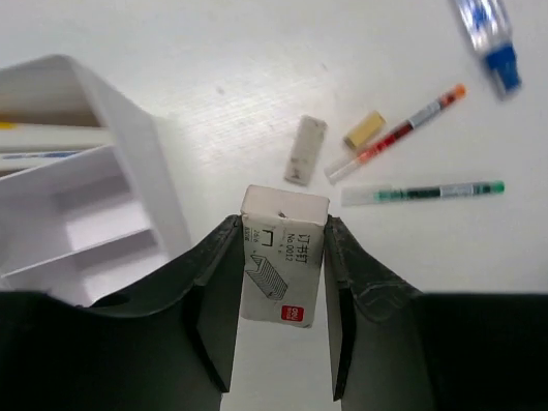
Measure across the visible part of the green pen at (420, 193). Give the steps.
Physical span ≈ 14.2 cm
Edge pixels: (342, 197), (504, 189)
Span in the image = √((504 − 342)² + (197 − 189)²) = 162 px
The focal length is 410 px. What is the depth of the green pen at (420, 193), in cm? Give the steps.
Depth = focal length × physical span ÷ span in the image = 410 × 14.2 ÷ 162 = 35.9 cm
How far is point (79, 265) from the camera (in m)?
0.321
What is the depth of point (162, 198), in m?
0.290
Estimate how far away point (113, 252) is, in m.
0.326
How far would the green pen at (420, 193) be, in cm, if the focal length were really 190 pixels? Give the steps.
Depth = focal length × physical span ÷ span in the image = 190 × 14.2 ÷ 162 = 16.7 cm
